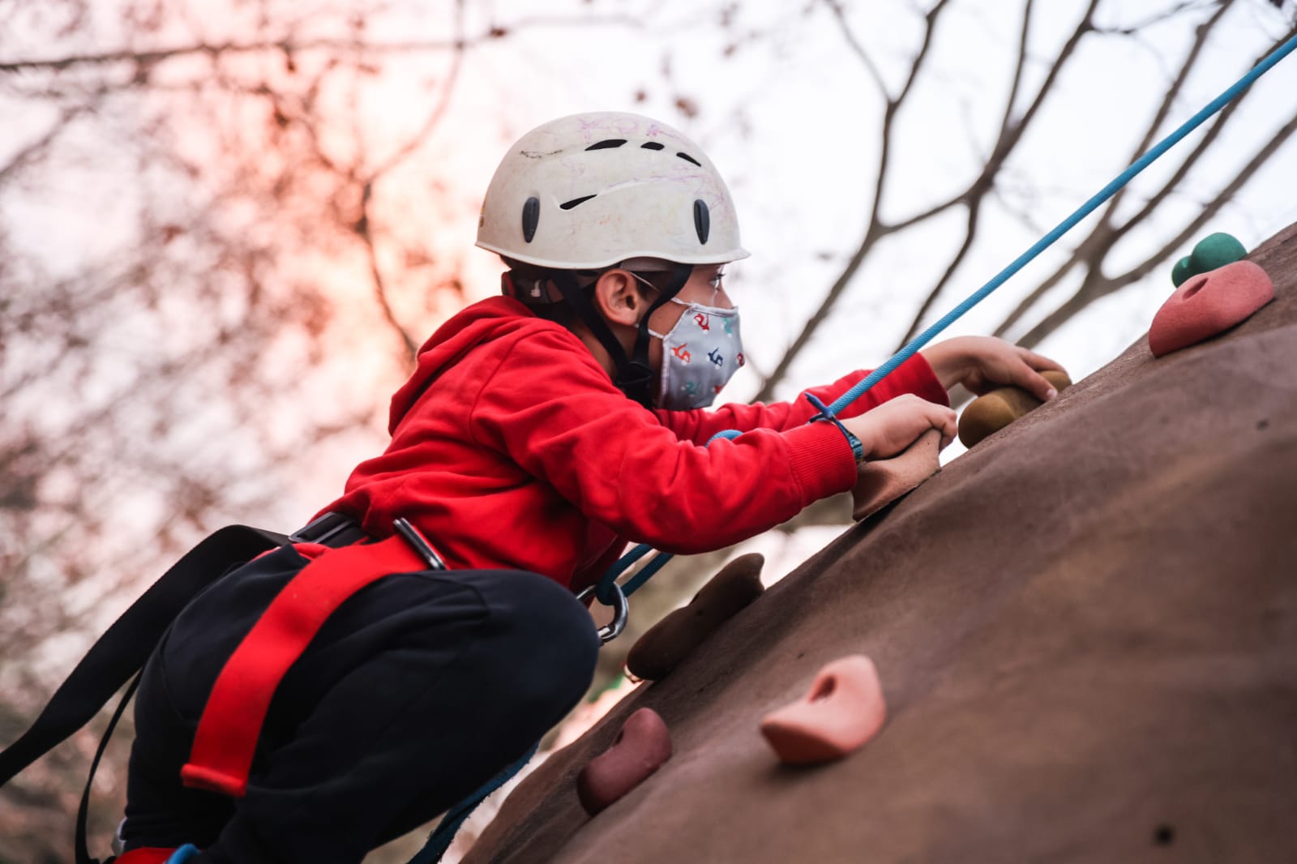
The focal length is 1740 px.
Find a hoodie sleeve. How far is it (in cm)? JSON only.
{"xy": [648, 453], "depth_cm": 157.8}
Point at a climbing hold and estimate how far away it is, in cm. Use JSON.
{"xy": [697, 618], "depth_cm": 182.8}
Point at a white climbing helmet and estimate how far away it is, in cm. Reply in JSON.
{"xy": [607, 198], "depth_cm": 175.3}
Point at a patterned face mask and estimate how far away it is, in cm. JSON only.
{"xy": [698, 356], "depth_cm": 178.9}
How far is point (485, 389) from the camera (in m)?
1.65
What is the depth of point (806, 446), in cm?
162.5
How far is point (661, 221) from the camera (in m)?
1.76
